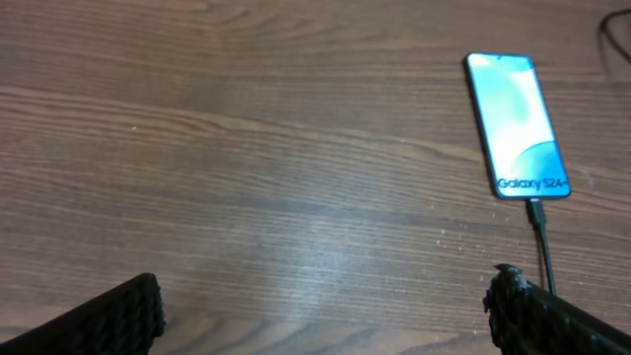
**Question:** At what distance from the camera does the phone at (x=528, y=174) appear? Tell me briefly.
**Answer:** Somewhere near 29.4 centimetres.

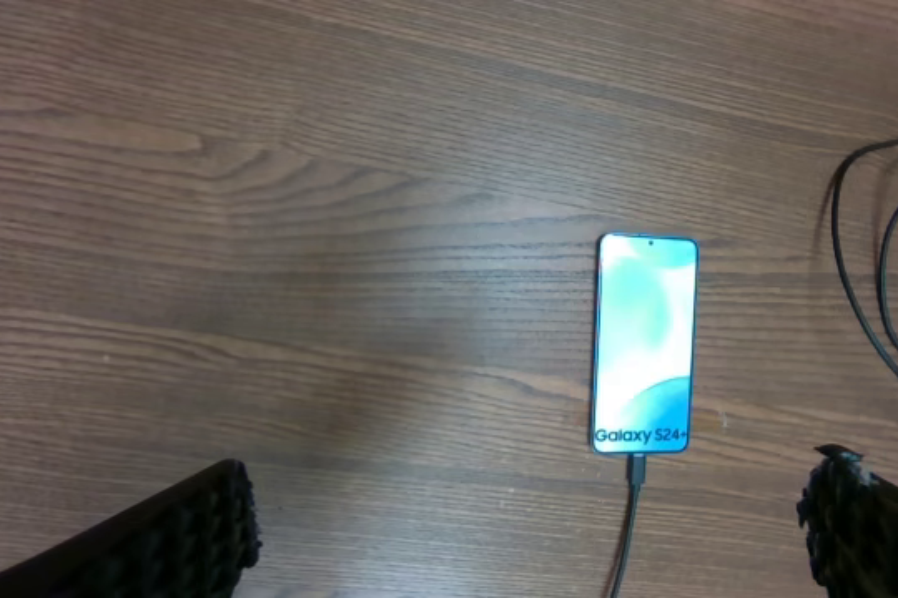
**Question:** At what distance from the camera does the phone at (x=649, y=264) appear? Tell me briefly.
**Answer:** Somewhere near 38.6 centimetres.

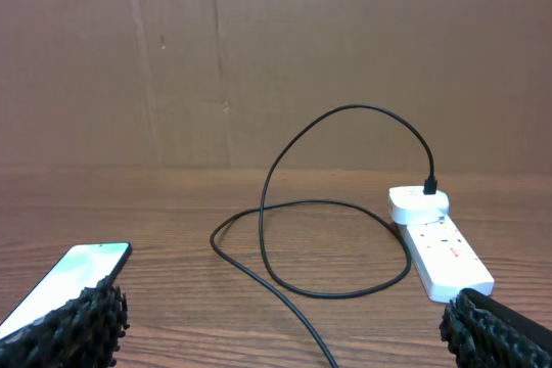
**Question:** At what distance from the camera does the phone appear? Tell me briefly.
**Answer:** Somewhere near 38.3 centimetres.

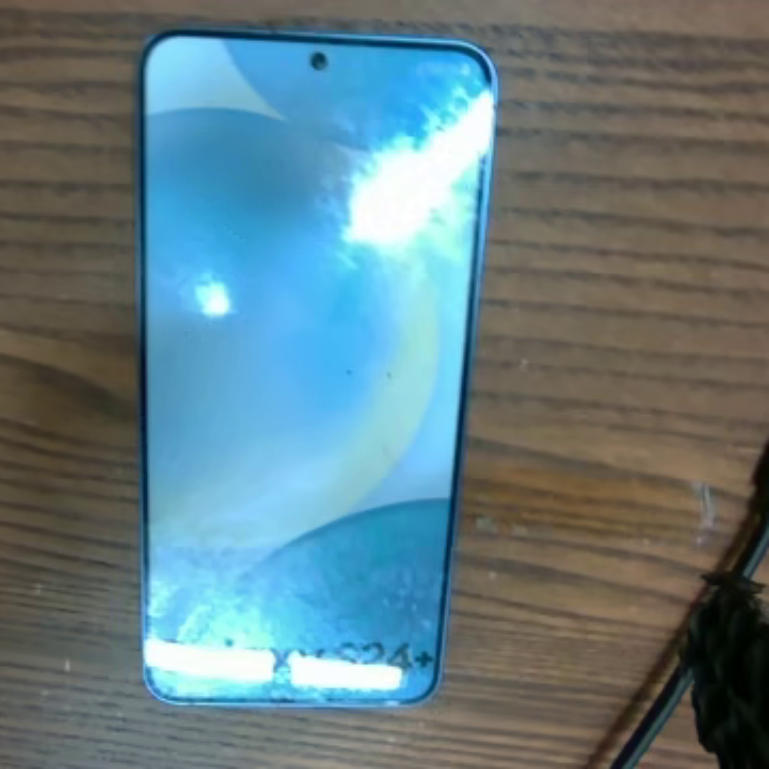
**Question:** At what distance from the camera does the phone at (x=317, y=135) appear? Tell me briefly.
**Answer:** Somewhere near 14.6 centimetres.

